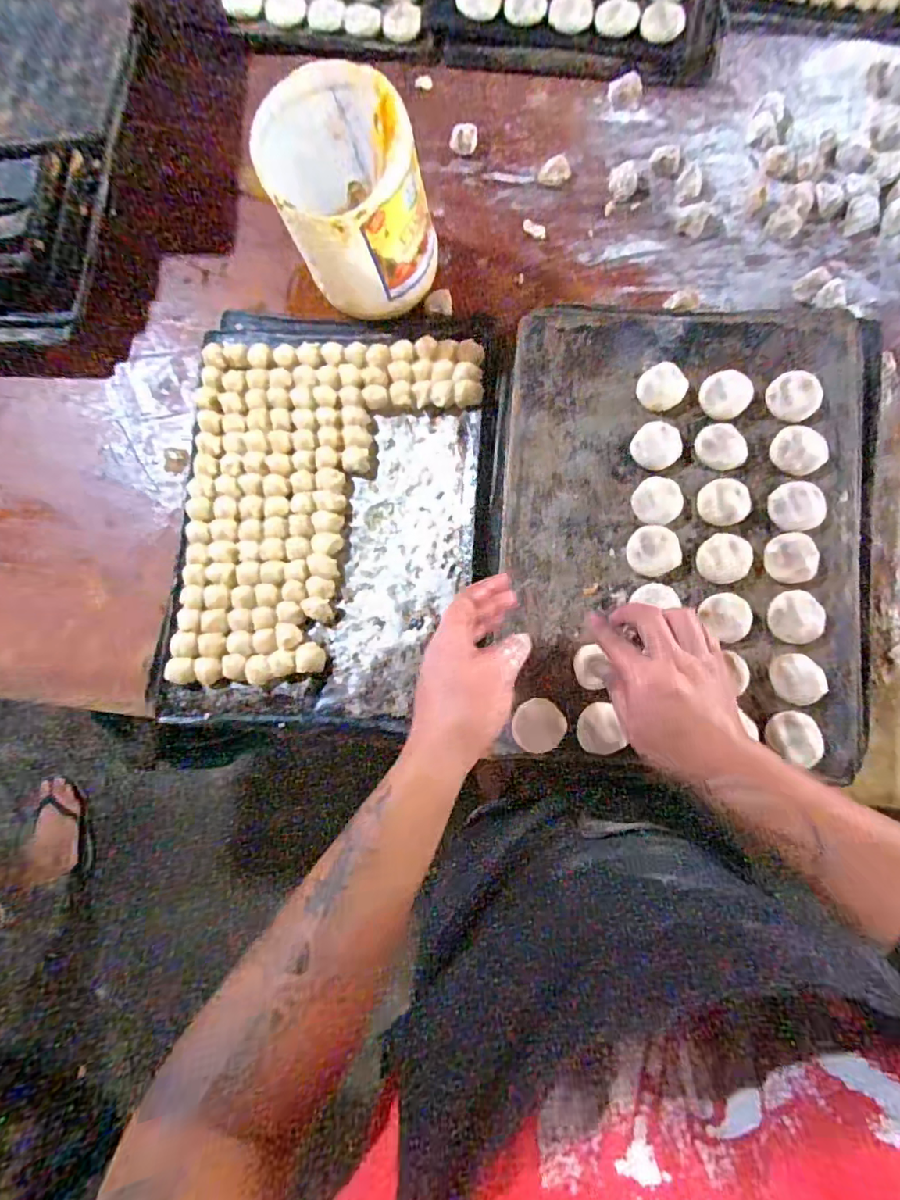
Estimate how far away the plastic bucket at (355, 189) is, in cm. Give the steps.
Opposite edges: (295, 69), (414, 307)
Real span ≈ 27.3 cm
Span in the image = √((414 - 295)² + (307 - 69)²) = 266 px
Focal length ≈ 540 px
Distance from the camera = focal length × real span / span in the image = 540 × 27.3 / 266 = 55.4 cm
